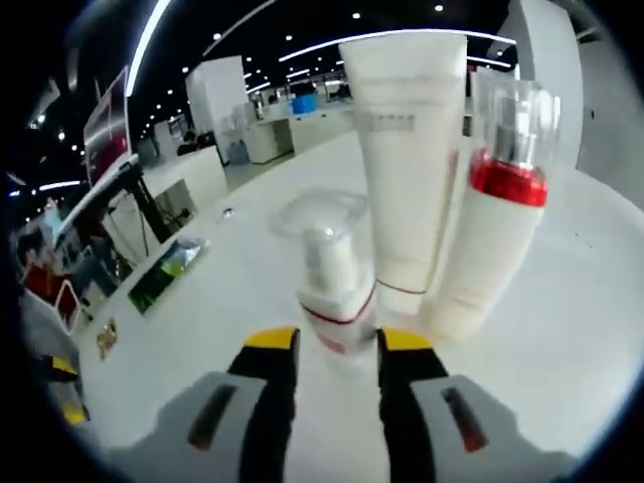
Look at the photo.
The point at <166, 168> closer than the point at <491, 262>? Answer: No
What depth would a depth sensor at the camera report for the point at <230, 113> in cm? Just the number. Answer: 340.1
What's the distance from my viewpoint to the point at <386, 196> in cm? Just the number. Answer: 10.3
By how much does the camera's distance to the point at <177, 144> exceed its distance to the point at <193, 280> in cm? Just the number. Answer: 334.6
I want to know how far the point at <276, 179> is from the camera. Measure in cm. Just the number. Answer: 44.9
